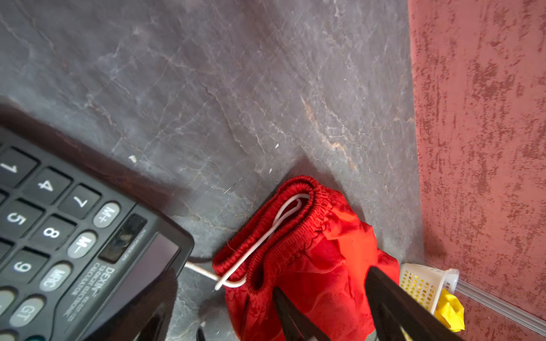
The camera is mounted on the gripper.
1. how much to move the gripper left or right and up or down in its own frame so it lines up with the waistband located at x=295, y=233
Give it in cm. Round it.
To center the waistband located at x=295, y=233 on the tool axis, the gripper moves 3 centimeters to the right and 7 centimeters down.
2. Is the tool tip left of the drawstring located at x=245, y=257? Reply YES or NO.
NO
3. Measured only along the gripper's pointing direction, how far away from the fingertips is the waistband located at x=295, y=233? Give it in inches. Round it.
It's 4 inches.
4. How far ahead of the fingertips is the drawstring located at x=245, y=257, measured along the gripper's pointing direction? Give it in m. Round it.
Close to 0.08 meters.
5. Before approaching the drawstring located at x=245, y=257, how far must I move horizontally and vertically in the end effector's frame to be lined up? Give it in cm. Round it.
Move the gripper 3 centimeters to the left and 8 centimeters down.
